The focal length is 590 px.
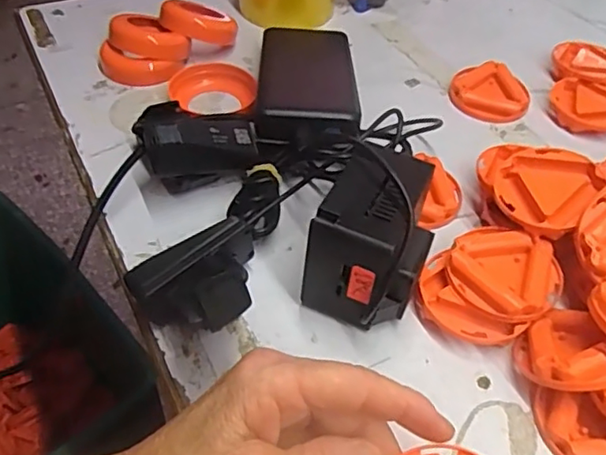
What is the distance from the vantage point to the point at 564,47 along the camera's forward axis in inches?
20.69

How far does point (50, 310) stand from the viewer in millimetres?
1165

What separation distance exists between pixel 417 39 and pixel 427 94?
7.9 cm

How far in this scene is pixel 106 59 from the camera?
0.480 m

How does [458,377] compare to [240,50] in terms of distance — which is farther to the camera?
[240,50]

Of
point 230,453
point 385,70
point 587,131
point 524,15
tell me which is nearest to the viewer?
point 230,453

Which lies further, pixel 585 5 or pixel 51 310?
pixel 51 310

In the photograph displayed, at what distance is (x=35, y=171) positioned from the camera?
156.1 cm

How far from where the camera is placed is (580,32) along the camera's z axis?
1.917 ft

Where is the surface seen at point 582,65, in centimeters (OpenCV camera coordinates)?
(24.0, -13.9, 50.3)

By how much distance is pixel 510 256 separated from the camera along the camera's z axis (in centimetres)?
34.9

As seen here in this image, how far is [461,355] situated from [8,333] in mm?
1069

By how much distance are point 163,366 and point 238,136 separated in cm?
15.2

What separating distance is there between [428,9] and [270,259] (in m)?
0.363

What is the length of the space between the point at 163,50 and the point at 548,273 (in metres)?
0.333

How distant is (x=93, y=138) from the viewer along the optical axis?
0.432 m

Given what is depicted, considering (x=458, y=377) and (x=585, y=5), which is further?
(x=585, y=5)

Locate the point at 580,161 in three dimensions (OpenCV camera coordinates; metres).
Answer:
(0.172, -0.041, 0.365)

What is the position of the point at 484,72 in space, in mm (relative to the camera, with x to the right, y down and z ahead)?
(154, -131, 498)

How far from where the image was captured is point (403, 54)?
1.751ft

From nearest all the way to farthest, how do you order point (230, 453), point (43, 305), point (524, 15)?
point (230, 453) → point (524, 15) → point (43, 305)

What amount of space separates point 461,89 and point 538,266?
7.59 inches

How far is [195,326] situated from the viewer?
327 mm
